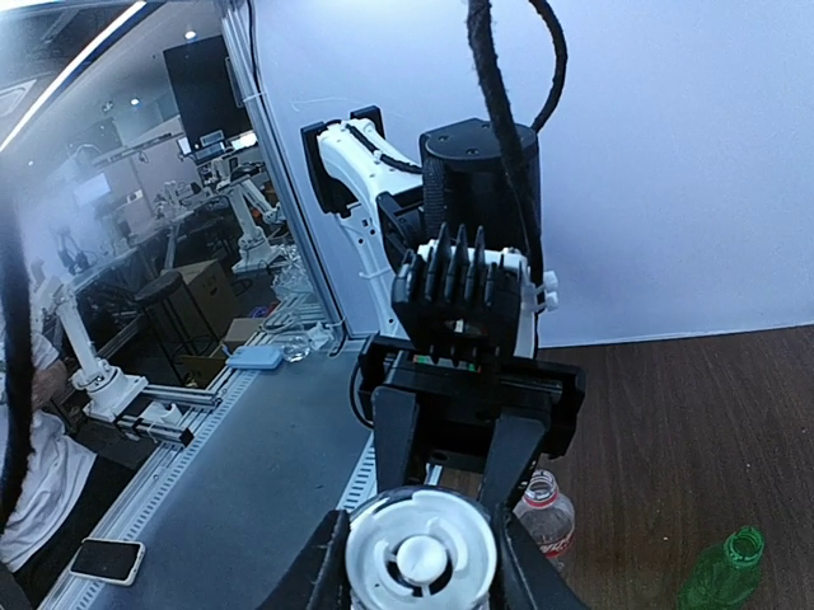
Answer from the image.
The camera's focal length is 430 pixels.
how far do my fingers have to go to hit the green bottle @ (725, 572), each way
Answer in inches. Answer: My fingers reach the green bottle @ (725, 572) once I move 9.3 inches to the right, 7.5 inches down and 2.4 inches forward.
